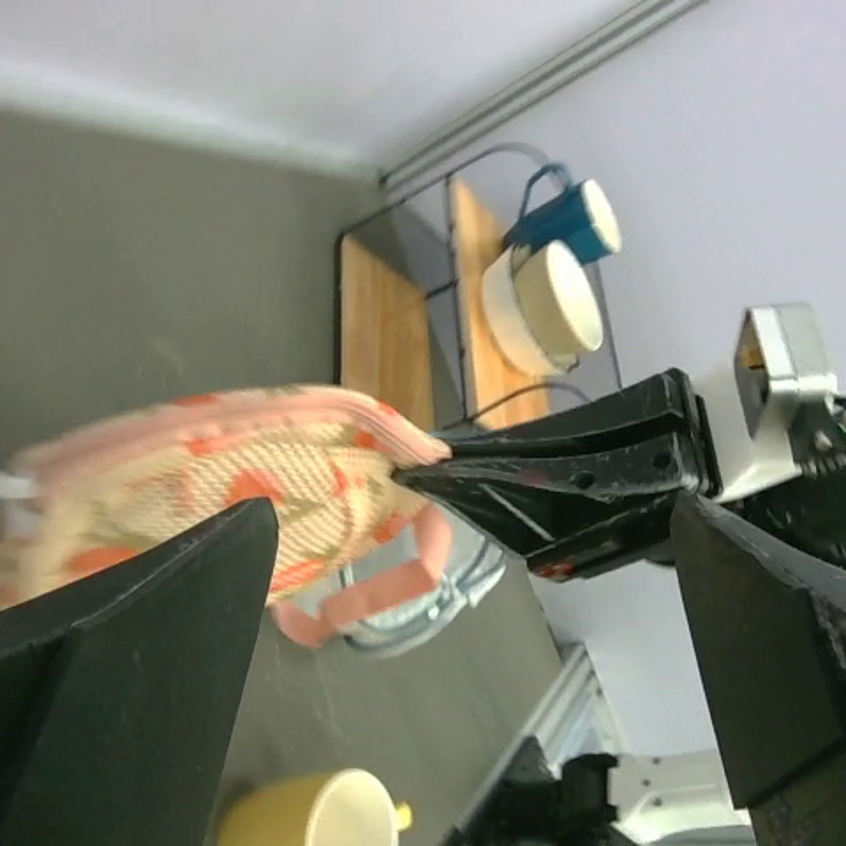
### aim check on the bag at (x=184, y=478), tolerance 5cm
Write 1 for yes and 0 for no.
0

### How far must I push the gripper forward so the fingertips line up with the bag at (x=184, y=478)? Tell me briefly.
It's 5cm.

